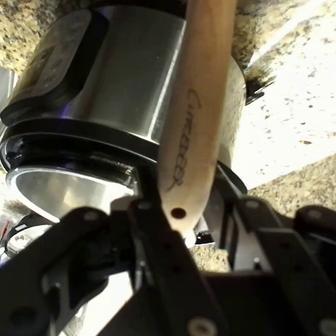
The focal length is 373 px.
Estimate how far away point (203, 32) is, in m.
0.148
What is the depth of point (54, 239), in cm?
10.8
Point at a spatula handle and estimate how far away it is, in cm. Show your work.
Pixel: (199, 89)
Endpoints: (170, 99), (223, 106)
Span in pixels = √((223 − 170)² + (106 − 99)²) = 53 px
Physical span ≈ 2.1 cm
Distance = focal length × physical span / span in pixels = 373 × 2.1 / 53 = 14.8 cm
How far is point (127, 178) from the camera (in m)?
0.295
